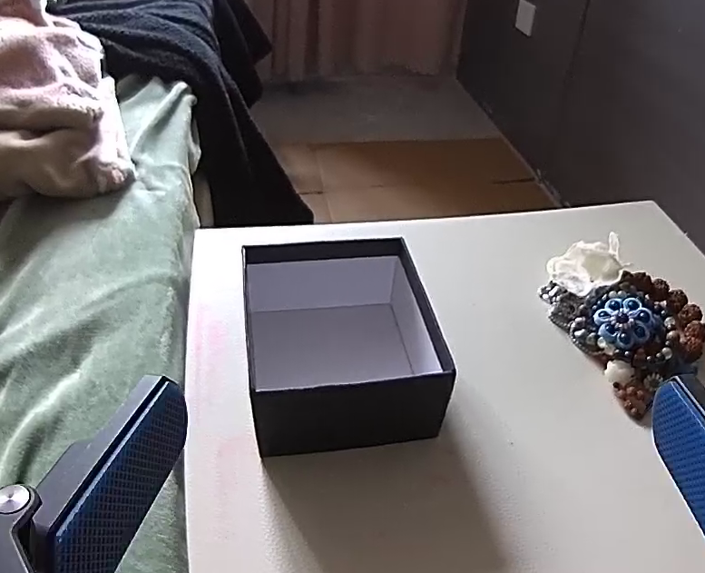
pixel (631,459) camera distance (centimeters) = 29
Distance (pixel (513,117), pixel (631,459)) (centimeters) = 133
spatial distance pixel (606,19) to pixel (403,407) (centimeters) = 105
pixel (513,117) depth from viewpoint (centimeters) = 146
